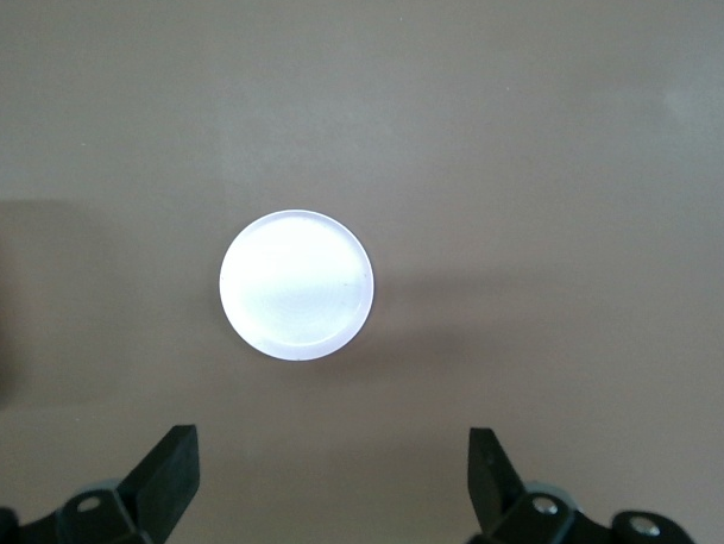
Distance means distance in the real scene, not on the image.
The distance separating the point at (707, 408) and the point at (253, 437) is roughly 61.7 cm.
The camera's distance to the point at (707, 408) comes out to 61.8 cm.
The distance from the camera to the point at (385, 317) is 58.3 cm.
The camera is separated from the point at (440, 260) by 57.5 cm.
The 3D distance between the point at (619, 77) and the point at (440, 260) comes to 31.0 cm.
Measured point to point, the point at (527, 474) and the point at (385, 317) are 29.6 cm apart.
